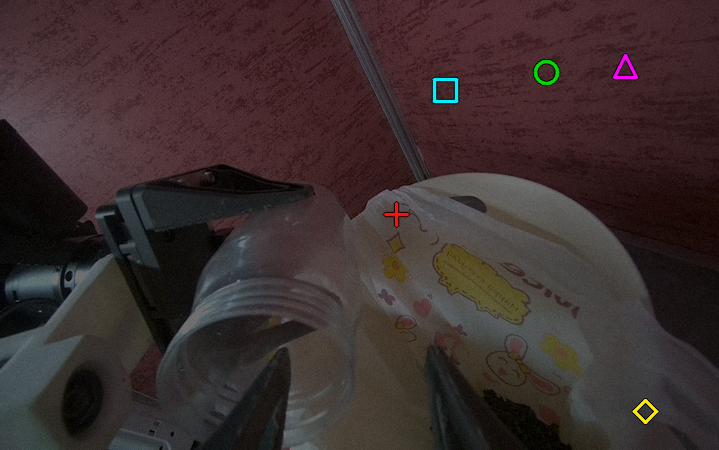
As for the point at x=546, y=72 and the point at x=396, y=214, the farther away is the point at x=546, y=72.
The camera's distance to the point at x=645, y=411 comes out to 9.9 cm.
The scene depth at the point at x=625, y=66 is 29.4 cm.
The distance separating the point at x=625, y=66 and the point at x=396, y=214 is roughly 31.2 cm.
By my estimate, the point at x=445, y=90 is 54.8 cm from the camera.
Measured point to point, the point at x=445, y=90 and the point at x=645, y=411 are 56.4 cm apart.
